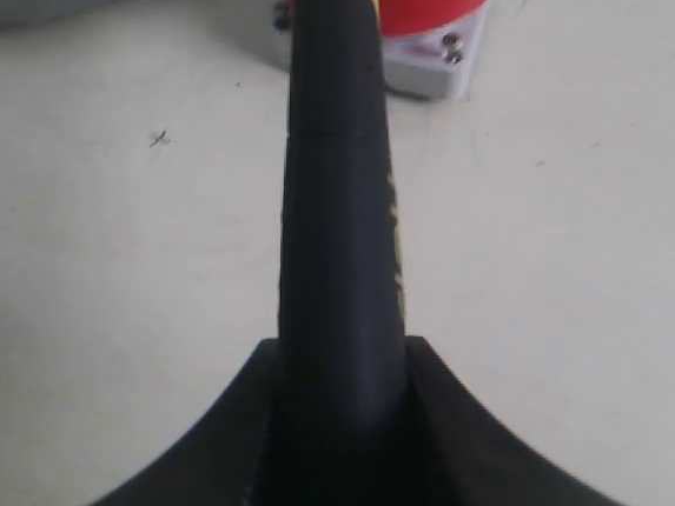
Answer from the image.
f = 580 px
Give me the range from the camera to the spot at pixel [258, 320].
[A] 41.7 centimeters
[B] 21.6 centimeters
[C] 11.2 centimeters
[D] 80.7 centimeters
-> [B]
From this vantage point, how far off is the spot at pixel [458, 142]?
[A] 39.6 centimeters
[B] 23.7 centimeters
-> [B]
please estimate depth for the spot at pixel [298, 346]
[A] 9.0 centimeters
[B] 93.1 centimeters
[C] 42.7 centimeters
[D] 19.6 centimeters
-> [A]
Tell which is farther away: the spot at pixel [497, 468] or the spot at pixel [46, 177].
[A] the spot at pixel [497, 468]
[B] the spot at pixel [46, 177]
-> [B]
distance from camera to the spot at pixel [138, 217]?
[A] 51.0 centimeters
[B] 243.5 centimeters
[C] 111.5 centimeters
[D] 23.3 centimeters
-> [D]
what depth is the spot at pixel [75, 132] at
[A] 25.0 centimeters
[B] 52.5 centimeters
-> [A]
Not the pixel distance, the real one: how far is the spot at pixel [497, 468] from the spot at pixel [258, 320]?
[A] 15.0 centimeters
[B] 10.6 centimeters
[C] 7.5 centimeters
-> [A]
